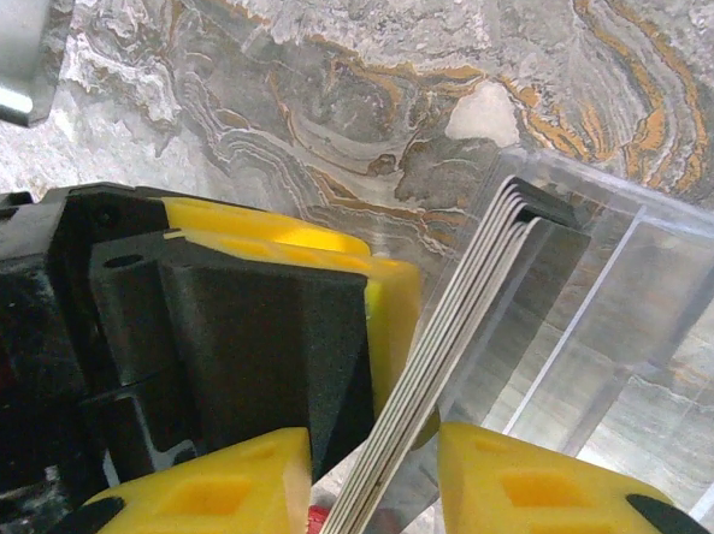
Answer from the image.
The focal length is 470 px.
distance from camera to the point at (627, 29)? (in cm) A rough figure will do. Number only. 11
distance from camera to the point at (212, 143)? (in cm) A rough figure will do. Number only. 18
distance from camera to the point at (208, 255)? (in cm) A rough figure will do. Number only. 8
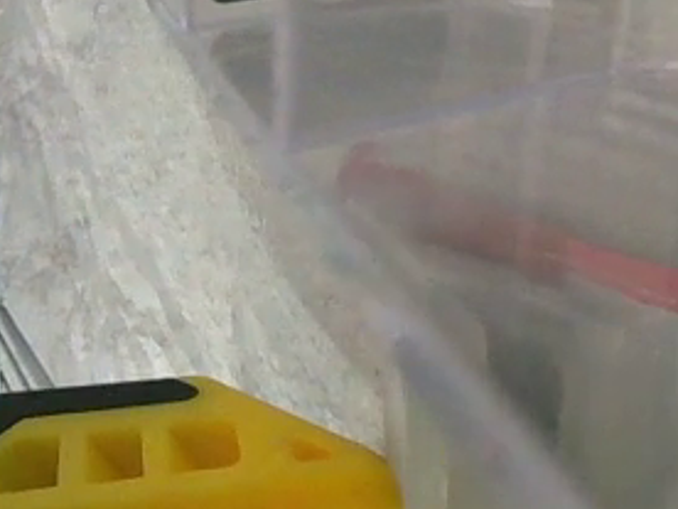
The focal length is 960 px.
distance from camera to the point at (308, 301)? (in cm) A rough figure will do. Number only. 19
distance from camera to the point at (25, 84)? (in cm) A rough figure will do. Number only. 45
distance from camera to the point at (406, 33)? (in cm) A rough figure will do. Number only. 15
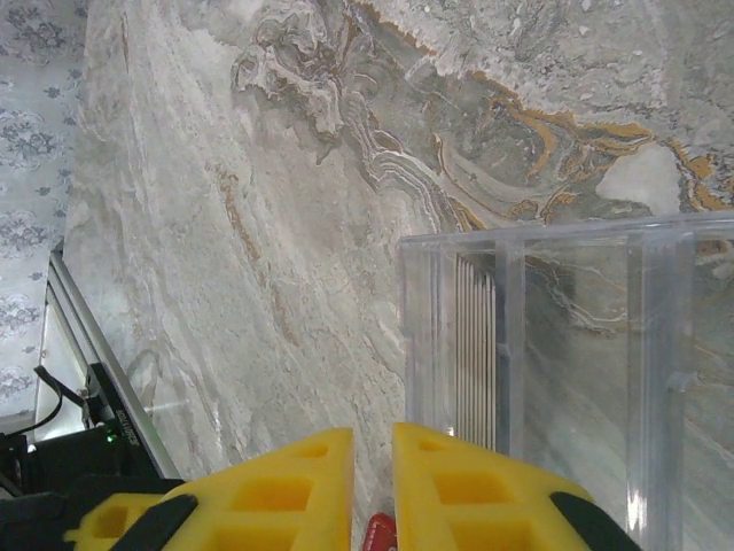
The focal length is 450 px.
distance from camera to the point at (194, 454)? (in cm) A rough figure will do. Number only. 31
distance from camera to the point at (618, 467)? (in cm) A rough figure will do. Number only. 12
distance from camera to the point at (309, 395)? (in cm) A rough figure will do. Number only. 22
